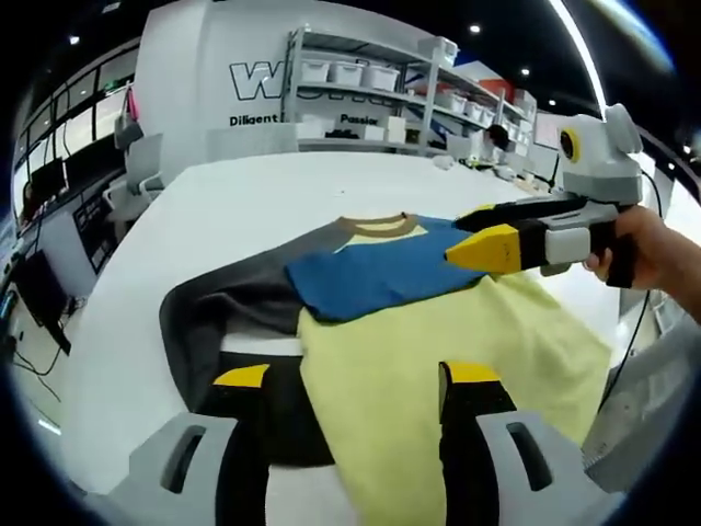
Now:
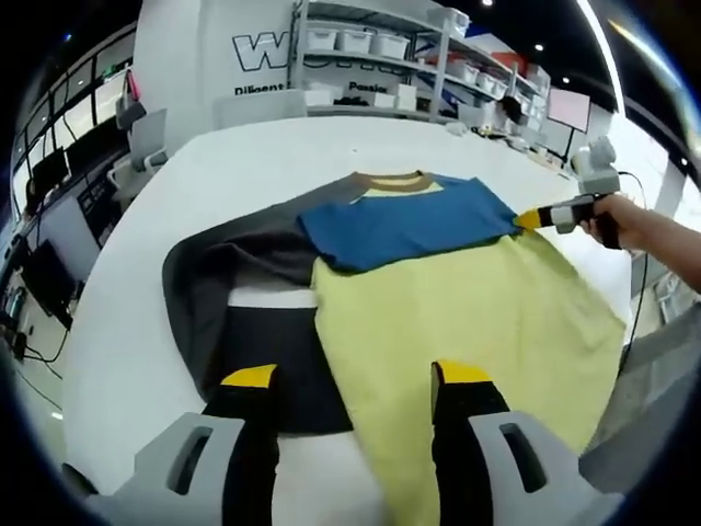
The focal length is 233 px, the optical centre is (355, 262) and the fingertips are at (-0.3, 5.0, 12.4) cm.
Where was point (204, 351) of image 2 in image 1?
[200, 393]
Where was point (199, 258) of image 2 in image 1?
[193, 307]
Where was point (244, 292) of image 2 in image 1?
[236, 338]
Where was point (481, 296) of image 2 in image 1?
[460, 340]
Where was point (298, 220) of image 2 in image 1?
[285, 271]
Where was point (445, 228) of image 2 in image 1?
[426, 274]
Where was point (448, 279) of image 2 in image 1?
[428, 326]
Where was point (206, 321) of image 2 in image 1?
[202, 366]
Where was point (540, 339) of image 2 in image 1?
[519, 376]
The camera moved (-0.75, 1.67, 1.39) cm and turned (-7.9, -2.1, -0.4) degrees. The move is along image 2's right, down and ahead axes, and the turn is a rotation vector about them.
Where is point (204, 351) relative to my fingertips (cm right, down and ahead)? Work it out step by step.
Match in image 1: (200, 393)
Lens distortion: too large to triangulate
Estimated depth ~ 11.9 cm
Right of the camera ~ -9.8 cm
Down from the camera ~ 5.7 cm
From the fingertips = (right, down, depth) - fingertips = (-9.8, 5.7, 11.9) - (-0.3, 5.0, 12.4) = (-9.5, 0.7, -0.5) cm
Between the fingers? no
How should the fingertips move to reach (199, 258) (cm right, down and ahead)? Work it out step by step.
Match in image 1: (193, 307)
Lens distortion: too large to triangulate
Estimated depth ~ 16.1 cm
Right of the camera ~ -12.8 cm
Down from the camera ~ -0.3 cm
From the fingertips = (right, down, depth) - fingertips = (-12.8, -0.3, 16.1) - (-0.3, 5.0, 12.4) = (-12.5, -5.3, 3.7) cm
Between the fingers? no
